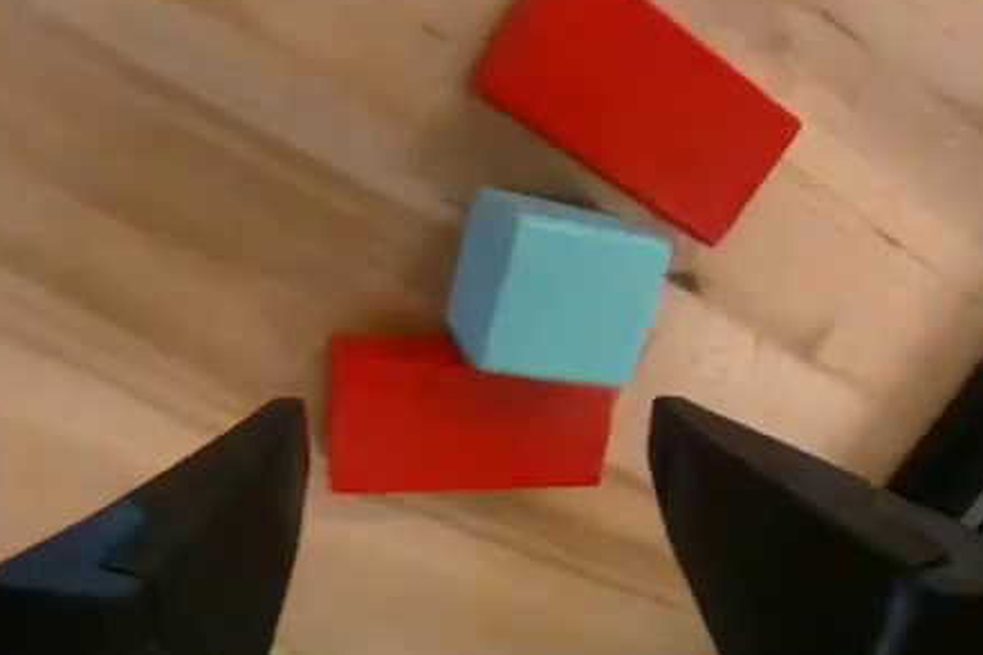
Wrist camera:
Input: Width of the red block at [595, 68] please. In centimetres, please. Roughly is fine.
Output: 3 cm
